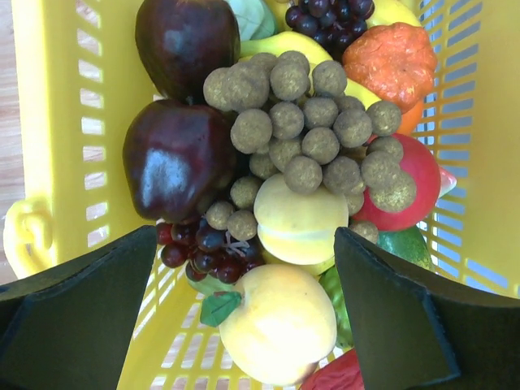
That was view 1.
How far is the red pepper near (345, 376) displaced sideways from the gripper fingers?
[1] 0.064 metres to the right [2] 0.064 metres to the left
1
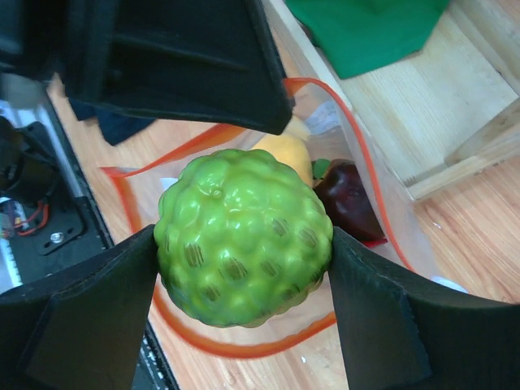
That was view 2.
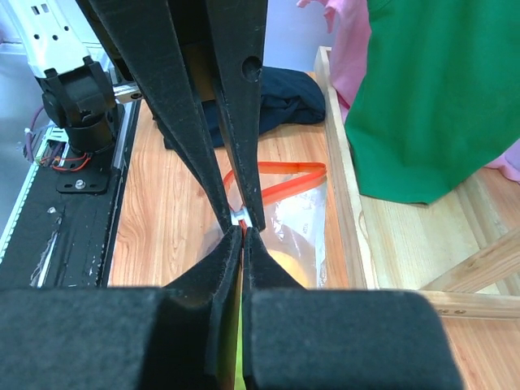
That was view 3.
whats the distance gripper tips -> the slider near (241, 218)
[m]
0.009 metres
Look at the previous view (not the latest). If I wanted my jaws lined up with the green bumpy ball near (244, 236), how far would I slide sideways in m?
0.002 metres to the right
